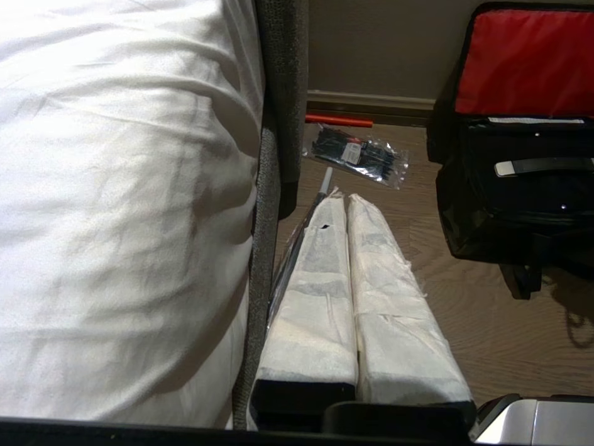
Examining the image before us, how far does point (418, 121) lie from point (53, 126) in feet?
2.72

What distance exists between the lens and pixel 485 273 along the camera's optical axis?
2.562 feet

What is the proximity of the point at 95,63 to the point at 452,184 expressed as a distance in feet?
2.21

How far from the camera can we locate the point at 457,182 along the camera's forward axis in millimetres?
752

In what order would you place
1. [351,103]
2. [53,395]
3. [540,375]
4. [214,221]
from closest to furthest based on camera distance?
[53,395]
[214,221]
[540,375]
[351,103]

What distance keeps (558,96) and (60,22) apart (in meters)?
0.78

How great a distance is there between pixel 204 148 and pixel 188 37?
75mm

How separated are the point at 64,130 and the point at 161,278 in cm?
9.4

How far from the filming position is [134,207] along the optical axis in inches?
8.52

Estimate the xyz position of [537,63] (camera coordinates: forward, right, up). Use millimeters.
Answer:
(691, 415, 274)

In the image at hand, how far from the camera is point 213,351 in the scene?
31.3 centimetres

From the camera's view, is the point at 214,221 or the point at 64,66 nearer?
the point at 64,66

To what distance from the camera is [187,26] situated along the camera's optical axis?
10.78 inches

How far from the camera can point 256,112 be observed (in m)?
0.44

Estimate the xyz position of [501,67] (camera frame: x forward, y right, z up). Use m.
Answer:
(0.703, 0.357, 0.272)

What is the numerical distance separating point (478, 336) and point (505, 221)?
22.0 centimetres

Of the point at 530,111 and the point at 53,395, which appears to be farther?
the point at 530,111

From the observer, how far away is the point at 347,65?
31.74 inches

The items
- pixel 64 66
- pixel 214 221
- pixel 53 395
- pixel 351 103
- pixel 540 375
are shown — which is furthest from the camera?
pixel 351 103

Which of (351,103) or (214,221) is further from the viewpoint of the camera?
(351,103)

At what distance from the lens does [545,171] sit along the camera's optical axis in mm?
696

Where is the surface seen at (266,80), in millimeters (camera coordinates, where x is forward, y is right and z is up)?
(504, -39, 176)

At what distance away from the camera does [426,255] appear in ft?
2.62
